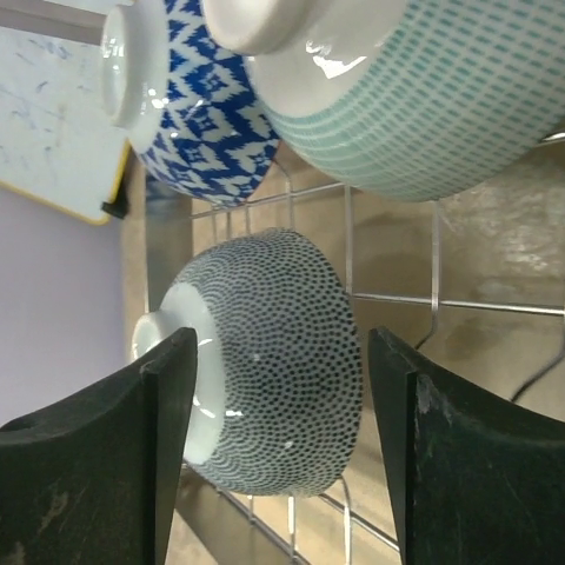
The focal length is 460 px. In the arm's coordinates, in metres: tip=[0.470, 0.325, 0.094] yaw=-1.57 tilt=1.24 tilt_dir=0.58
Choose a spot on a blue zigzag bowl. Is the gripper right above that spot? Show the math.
Blue zigzag bowl: at (179, 93)
Going straight down, the gripper lands at: (300, 336)
Gap right in the image ≈ -0.048 m
Gap up in the image ≈ 0.094 m
Image right, in the arm's axes = (cos(yaw), sin(yaw)) = (cos(-1.57), sin(-1.57)) = (0.001, -1.000)
Image up, in the arm's axes = (-sin(yaw), cos(yaw)) = (1.000, 0.001)
Move = gap right × image right + gap up × image up = -0.048 × (0.001, -1.000) + 0.094 × (1.000, 0.001) = (0.094, 0.048) m
New position = tip + move = (0.470, 0.325) + (0.094, 0.048) = (0.564, 0.373) m
Distance to move = √(0.094² + 0.048²) = 0.106 m
Lined up (within 0.02 m)? 0.106 ≥ 0.02, so no
